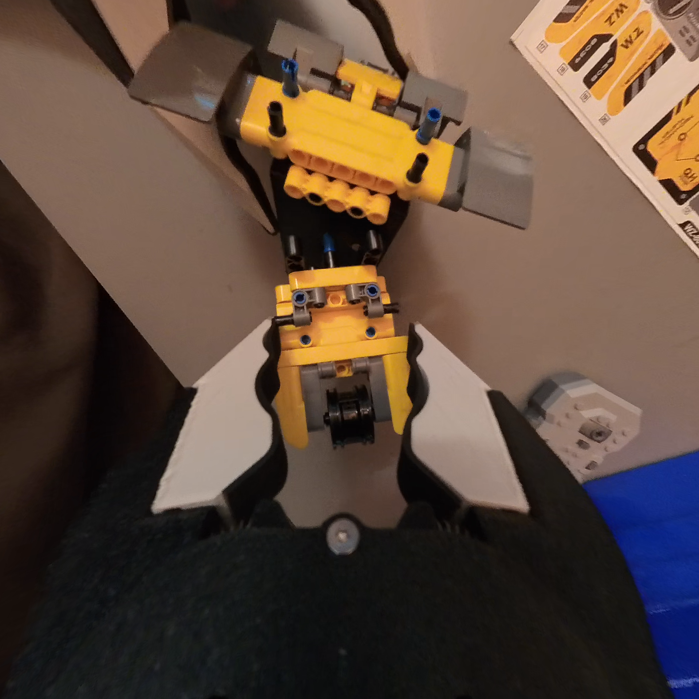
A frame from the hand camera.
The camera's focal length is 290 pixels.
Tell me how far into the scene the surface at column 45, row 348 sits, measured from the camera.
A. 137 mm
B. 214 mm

B. 214 mm

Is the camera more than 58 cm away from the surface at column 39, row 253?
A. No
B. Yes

A. No

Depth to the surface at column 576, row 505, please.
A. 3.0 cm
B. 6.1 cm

B. 6.1 cm

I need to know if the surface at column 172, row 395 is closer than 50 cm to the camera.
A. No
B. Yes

B. Yes

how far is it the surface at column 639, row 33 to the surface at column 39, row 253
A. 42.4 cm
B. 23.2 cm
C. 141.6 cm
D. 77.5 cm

A. 42.4 cm

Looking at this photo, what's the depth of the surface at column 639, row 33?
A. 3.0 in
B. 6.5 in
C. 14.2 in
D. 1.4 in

B. 6.5 in

